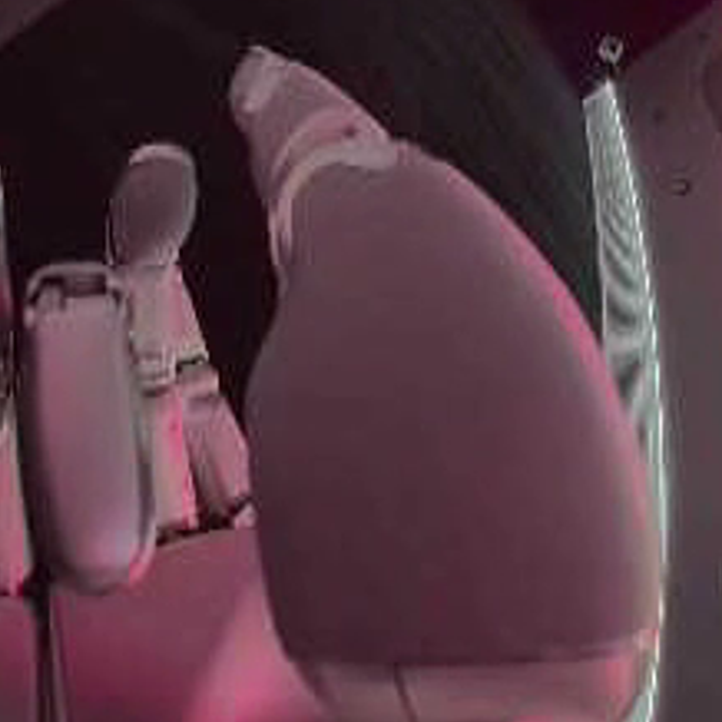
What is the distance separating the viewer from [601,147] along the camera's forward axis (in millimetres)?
2226

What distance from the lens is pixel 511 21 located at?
2.035 m

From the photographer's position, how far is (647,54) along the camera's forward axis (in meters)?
2.213

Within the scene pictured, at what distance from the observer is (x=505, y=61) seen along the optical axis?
6.082 feet

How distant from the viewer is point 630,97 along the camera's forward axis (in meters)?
2.203

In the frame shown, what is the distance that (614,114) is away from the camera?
2.253 meters
